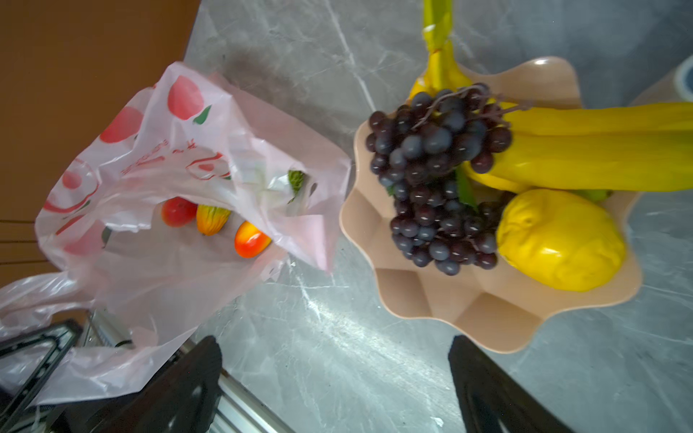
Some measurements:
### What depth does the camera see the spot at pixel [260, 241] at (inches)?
14.1 in.

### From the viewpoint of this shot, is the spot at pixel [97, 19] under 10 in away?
No.

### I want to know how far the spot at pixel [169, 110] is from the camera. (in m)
0.325 m.

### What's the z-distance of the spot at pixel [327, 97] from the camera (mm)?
370 mm.

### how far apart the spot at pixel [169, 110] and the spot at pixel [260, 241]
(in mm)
204 mm.

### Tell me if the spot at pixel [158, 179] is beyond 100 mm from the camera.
Yes.

